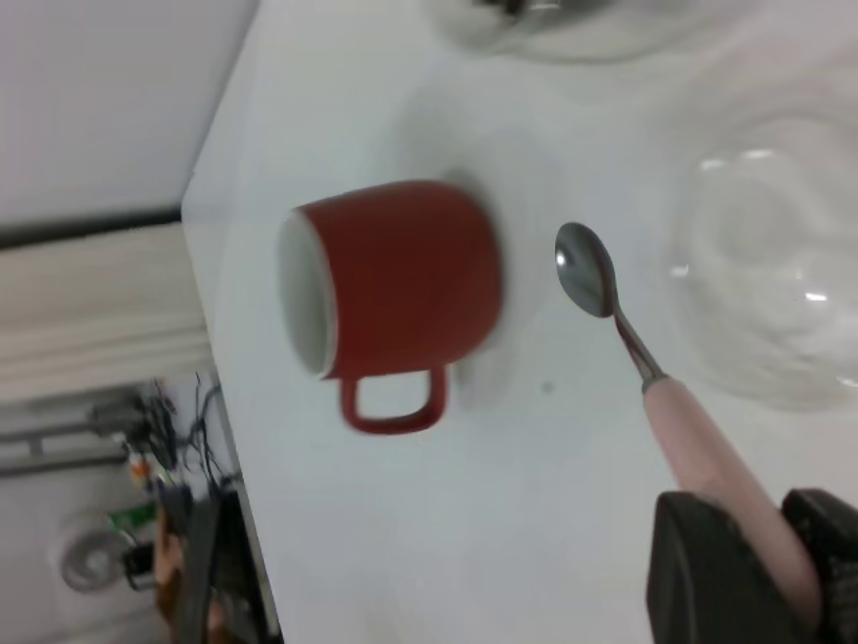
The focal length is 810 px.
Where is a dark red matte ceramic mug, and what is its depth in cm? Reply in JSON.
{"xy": [392, 275], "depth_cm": 34.9}
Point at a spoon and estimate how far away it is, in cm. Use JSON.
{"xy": [704, 462], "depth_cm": 12.7}
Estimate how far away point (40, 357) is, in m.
0.91
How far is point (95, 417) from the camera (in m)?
2.13
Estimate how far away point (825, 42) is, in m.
0.23
